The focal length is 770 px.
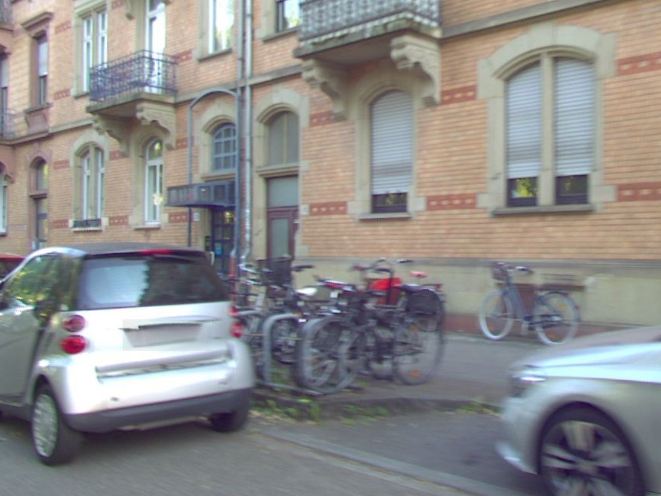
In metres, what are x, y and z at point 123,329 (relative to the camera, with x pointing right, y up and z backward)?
(-1.45, -0.56, -5.69)

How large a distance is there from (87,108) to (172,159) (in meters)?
4.68

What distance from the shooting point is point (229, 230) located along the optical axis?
58.8ft

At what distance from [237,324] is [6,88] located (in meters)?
23.2

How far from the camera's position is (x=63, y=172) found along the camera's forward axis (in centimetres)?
2282

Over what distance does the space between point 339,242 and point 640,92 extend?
612 centimetres

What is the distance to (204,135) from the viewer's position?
17493 mm

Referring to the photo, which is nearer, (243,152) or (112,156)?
(243,152)

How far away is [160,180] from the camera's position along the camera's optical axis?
64.1 feet

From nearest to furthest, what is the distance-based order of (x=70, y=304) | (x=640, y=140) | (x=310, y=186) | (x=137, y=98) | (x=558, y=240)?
1. (x=70, y=304)
2. (x=640, y=140)
3. (x=558, y=240)
4. (x=310, y=186)
5. (x=137, y=98)

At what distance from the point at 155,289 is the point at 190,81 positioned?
498 inches

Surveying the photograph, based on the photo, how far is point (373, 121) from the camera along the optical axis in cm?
1364

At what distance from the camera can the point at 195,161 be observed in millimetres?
17645

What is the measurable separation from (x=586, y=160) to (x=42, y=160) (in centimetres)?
1808

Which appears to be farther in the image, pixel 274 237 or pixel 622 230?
pixel 274 237

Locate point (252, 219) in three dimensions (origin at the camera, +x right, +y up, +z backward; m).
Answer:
(-1.56, 0.57, -16.04)

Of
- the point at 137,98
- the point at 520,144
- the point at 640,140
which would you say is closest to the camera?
the point at 640,140

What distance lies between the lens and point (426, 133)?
489 inches

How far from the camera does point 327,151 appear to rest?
562 inches

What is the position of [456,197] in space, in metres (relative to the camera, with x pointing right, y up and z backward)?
(1.98, 0.78, -11.94)

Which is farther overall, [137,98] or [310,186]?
[137,98]

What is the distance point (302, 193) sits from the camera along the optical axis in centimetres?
1478

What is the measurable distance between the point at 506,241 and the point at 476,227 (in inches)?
23.6
